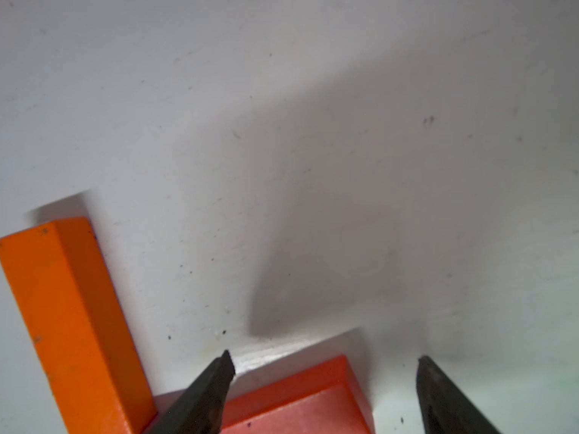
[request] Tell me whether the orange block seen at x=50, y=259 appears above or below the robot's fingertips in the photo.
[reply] Above
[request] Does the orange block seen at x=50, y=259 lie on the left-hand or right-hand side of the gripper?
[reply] Left
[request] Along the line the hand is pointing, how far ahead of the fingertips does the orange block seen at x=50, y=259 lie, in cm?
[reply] Around 1.8 cm
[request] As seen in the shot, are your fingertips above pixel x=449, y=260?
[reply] No
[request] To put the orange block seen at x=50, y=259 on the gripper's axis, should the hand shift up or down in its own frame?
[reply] Up
